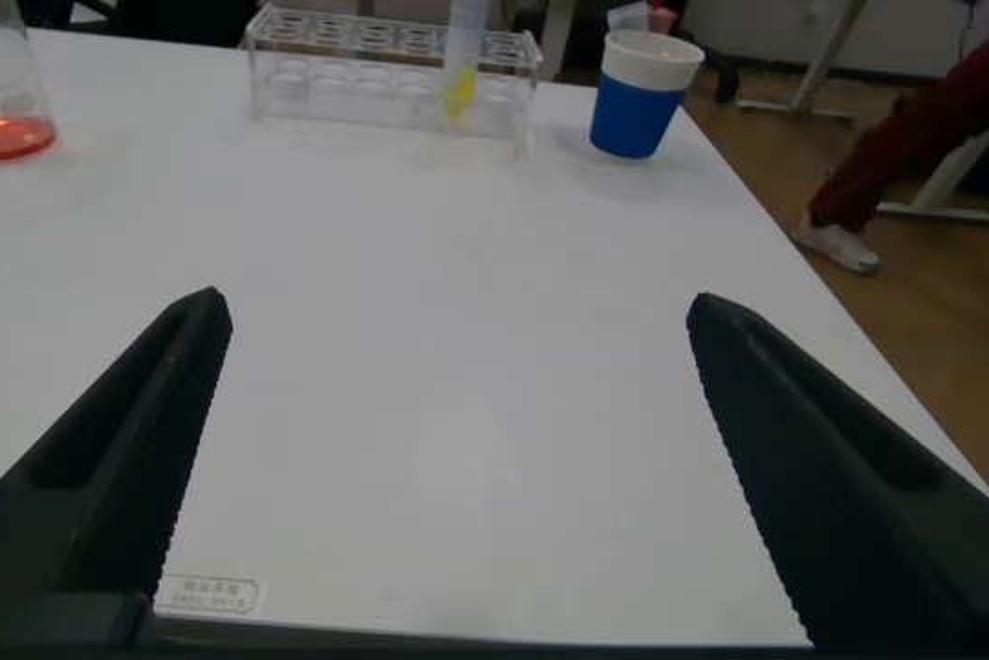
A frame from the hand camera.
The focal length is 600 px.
Measured across, the cup seen at x=649, y=61 comes to 6.3 cm.
In real life, the cup seen at x=649, y=61 is about 10.1 cm long.
The range from the camera to the cup seen at x=649, y=61 is 44.5 cm.
